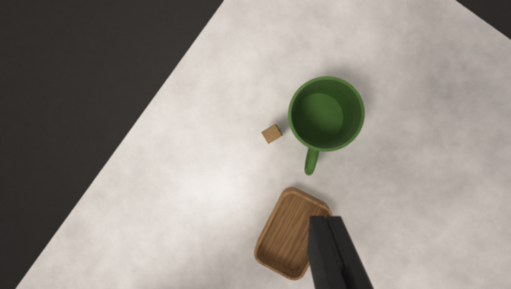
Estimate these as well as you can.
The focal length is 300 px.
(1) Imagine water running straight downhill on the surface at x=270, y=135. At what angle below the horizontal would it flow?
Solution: 0°.
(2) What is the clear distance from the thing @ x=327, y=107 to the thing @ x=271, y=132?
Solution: 1.3 cm.
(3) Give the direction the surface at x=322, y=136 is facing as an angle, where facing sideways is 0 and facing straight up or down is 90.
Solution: 90°.
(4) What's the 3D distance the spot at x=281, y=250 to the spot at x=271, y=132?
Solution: 19.1 cm.
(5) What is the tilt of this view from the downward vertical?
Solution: 7°.
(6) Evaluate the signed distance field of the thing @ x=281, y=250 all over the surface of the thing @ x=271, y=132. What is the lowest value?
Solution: 7.3 cm.
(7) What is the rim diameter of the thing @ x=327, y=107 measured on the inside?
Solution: 8.1 cm.
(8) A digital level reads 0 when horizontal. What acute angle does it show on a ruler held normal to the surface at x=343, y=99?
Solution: 4°.
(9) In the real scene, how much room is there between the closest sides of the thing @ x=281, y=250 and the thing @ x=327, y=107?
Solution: 3.2 cm.
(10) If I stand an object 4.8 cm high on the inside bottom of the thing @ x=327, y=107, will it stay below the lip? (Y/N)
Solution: Y.
